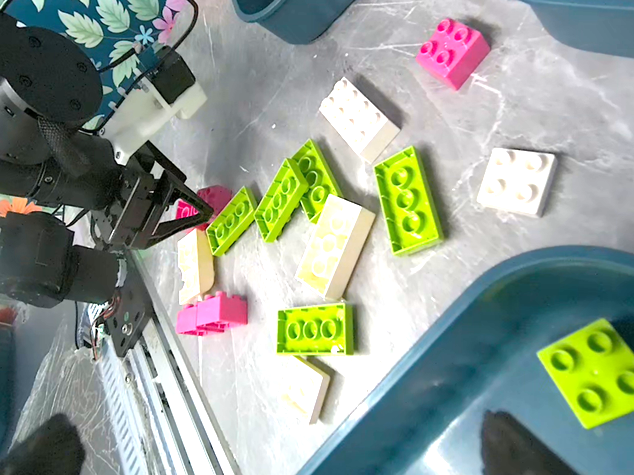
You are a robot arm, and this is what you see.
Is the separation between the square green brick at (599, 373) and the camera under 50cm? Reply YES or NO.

YES

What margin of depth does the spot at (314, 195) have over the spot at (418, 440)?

8.7cm

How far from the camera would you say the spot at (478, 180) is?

25.8cm

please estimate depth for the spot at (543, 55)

25.0cm

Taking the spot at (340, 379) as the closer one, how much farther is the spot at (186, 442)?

8.1cm

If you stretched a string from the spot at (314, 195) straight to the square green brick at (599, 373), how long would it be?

20.1cm

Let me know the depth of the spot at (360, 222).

28.5cm

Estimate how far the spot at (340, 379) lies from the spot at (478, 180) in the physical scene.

15.0cm

